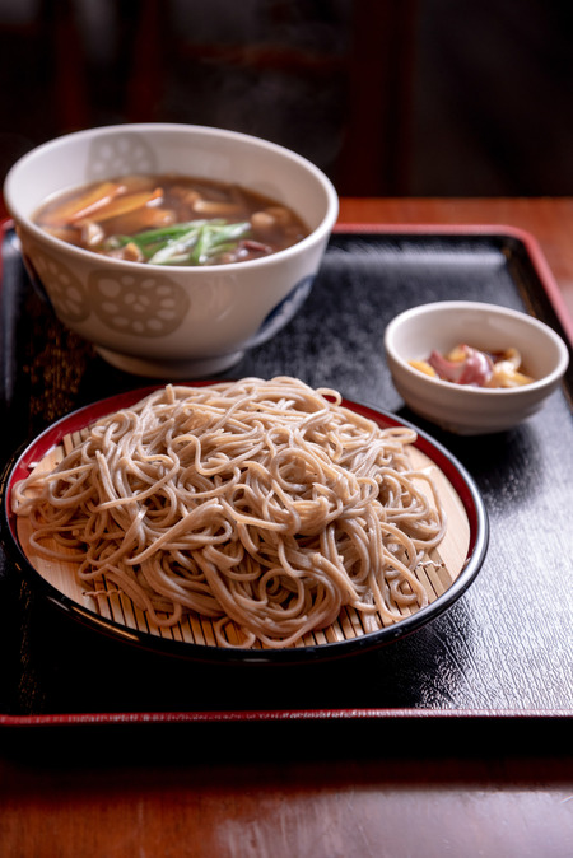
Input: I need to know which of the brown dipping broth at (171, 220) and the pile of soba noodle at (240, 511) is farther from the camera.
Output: the brown dipping broth
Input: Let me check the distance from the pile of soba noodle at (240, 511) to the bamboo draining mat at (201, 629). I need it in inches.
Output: about 2.1 in
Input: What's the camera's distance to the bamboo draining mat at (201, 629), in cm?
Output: about 64.3 cm
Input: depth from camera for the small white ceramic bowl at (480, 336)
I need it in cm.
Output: about 83.0 cm
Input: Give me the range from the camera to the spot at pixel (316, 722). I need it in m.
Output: about 0.623 m
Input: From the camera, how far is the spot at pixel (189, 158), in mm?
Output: about 874 mm
